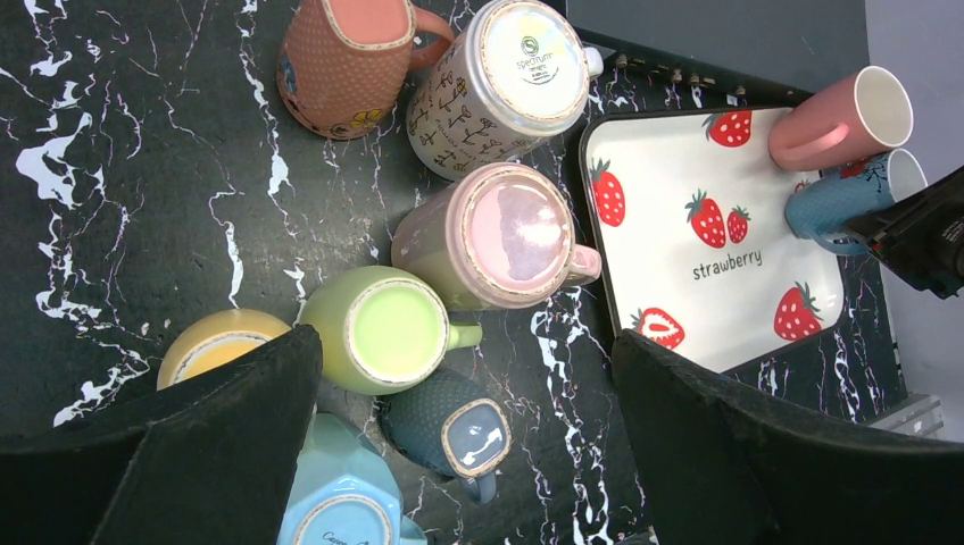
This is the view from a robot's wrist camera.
To move the blue mug at (878, 181) onto the spot of the handle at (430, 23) by the shortest path, which way does it go in the image, left or right? -> Left.
In a Ken Burns effect going from the pink mug at (852, 124) to the handle, does the view drift left or right? -> Left.
If y coordinates were measured upward from the bottom edge of the photo, which of the handle or the blue mug at (878, 181) would have the smaller y? -> The blue mug.
If the robot must leave behind whichever item appears nearer the top of the photo, which of the blue mug at (878, 181) or the handle does it take? -> The blue mug.
